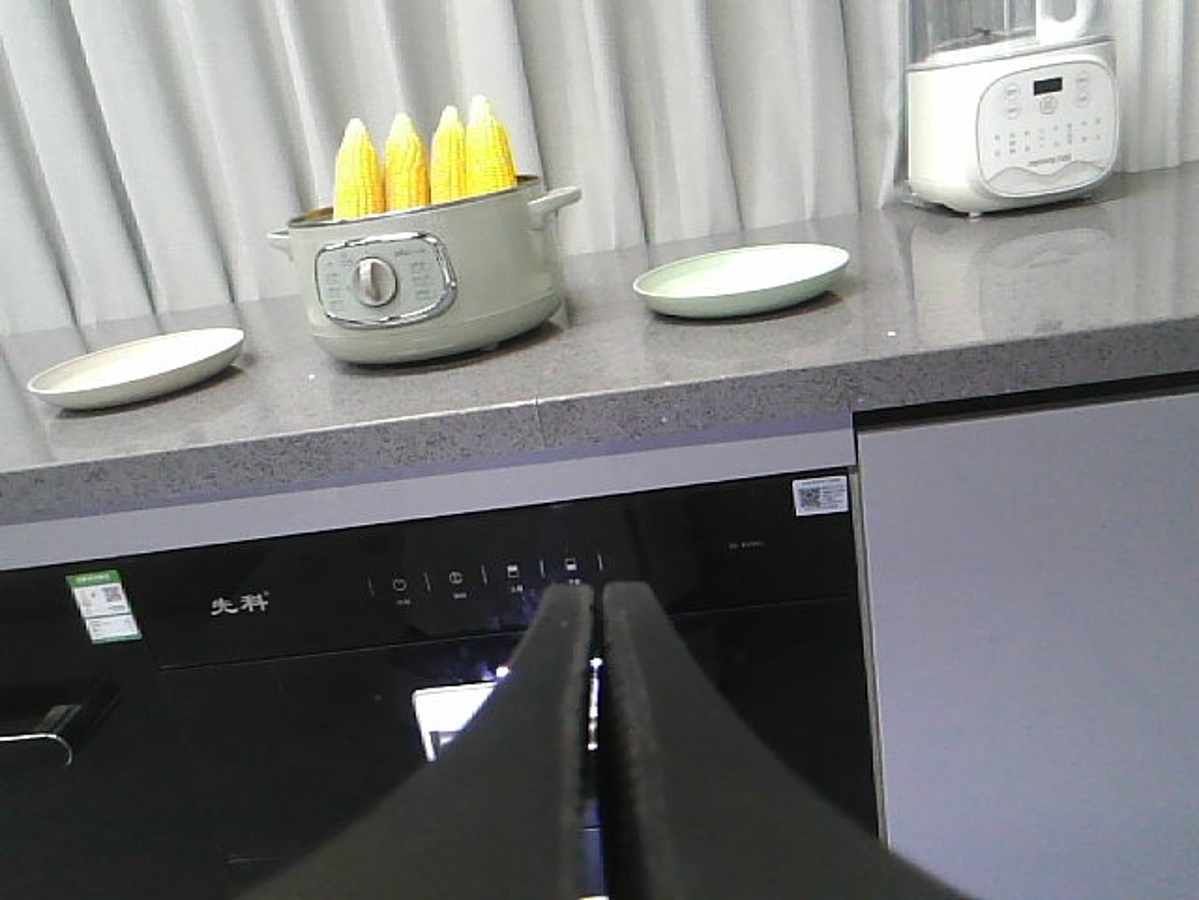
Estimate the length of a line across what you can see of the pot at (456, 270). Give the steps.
Real size ~ 22.9 cm
Endpoints: (302, 296), (557, 254)
Size in the image = sqrt((557 - 302)**2 + (296 - 254)**2) = 258 px
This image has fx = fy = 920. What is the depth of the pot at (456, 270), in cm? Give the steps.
Distance = focal length * real size / size in the image = 920 * 22.9 / 258 = 81.7 cm
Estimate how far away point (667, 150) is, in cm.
124.4
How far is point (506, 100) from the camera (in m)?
1.206
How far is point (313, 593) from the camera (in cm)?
76.0
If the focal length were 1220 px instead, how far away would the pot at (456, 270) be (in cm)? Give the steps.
Distance = focal length * real size / size in the image = 1220 * 22.9 / 258 = 108.3 cm
